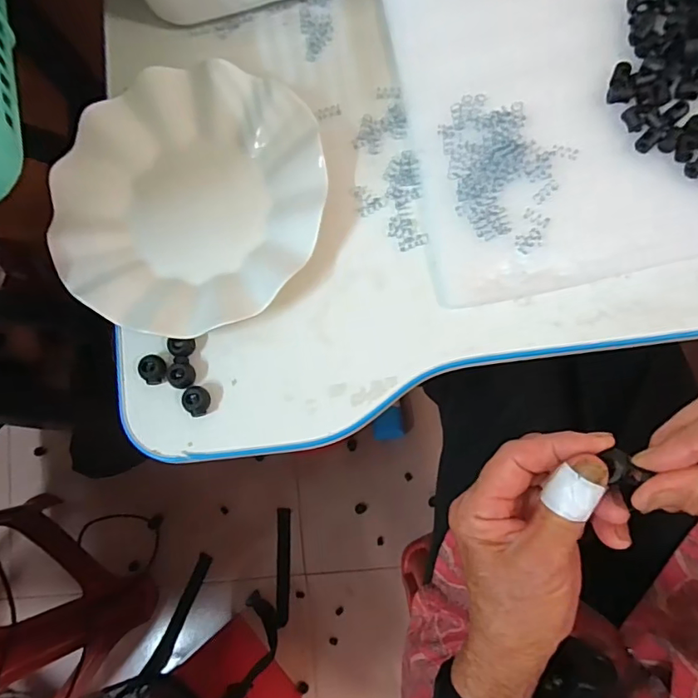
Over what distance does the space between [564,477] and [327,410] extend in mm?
146

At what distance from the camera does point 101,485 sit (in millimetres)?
989

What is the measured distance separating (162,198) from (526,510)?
316mm

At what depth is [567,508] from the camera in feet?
0.784

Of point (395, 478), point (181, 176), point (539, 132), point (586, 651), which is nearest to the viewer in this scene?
point (586, 651)

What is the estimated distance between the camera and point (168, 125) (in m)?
0.370

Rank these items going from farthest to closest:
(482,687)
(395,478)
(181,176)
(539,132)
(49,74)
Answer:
1. (395,478)
2. (49,74)
3. (181,176)
4. (539,132)
5. (482,687)

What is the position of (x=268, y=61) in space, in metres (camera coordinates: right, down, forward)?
(-0.058, -0.203, 0.387)

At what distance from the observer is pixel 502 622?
23.7 centimetres

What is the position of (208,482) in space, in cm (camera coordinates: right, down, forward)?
(-27.6, 26.4, 96.1)

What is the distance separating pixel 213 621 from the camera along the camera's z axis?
0.908 m

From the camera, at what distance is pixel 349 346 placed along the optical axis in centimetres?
33.2

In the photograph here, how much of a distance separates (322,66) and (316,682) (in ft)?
3.098

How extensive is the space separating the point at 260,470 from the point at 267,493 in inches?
1.81

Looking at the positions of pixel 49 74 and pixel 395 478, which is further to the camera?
pixel 395 478

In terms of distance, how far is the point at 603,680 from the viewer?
0.278 meters

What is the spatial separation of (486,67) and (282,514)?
2.655 ft

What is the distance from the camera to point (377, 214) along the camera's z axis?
34.7 centimetres

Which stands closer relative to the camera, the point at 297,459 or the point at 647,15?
the point at 647,15

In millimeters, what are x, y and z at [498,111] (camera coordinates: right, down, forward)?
(94, -148, 340)

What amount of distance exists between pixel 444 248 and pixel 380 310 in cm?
5.7

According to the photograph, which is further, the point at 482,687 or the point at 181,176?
the point at 181,176

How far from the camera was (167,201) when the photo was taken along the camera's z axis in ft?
1.212
